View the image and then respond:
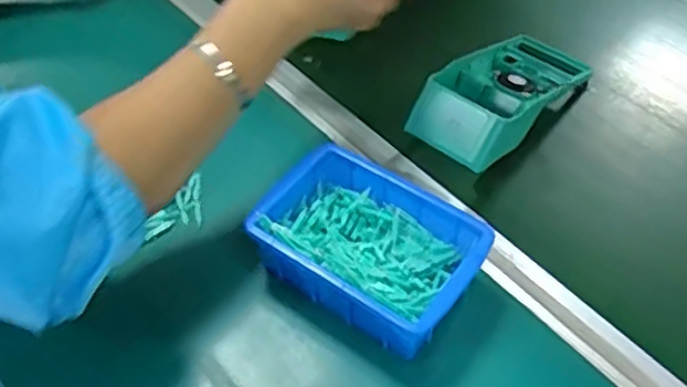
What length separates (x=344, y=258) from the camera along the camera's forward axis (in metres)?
0.474

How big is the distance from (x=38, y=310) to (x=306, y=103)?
0.302 m

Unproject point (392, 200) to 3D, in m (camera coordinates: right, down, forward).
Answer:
(0.035, 0.005, 0.506)

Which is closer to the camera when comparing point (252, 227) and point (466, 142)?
point (252, 227)

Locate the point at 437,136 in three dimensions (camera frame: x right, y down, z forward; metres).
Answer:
(0.074, -0.044, 0.556)

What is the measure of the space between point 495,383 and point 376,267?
0.352 feet

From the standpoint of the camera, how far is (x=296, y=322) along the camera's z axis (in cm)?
48.5

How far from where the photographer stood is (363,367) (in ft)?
1.521

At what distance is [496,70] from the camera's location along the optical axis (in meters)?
0.624

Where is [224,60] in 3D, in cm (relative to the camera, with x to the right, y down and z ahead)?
(-7.7, -8.6, 45.9)

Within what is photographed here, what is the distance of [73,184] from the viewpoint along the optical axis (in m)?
0.383

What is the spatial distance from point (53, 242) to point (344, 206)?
7.83 inches

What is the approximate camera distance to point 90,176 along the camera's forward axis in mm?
393

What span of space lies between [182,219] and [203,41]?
149 mm

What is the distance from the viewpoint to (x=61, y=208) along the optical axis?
1.232 ft

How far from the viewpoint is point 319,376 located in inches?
18.17

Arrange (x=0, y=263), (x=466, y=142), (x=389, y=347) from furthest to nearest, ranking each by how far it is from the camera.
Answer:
(x=466, y=142) → (x=389, y=347) → (x=0, y=263)

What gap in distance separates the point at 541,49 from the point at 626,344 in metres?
0.293

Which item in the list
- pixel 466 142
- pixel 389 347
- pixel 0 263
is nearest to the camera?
pixel 0 263

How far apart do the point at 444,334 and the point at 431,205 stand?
9.0cm

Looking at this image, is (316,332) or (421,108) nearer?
(316,332)

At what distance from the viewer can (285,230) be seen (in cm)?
48.2

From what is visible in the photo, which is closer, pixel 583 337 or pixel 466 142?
pixel 583 337
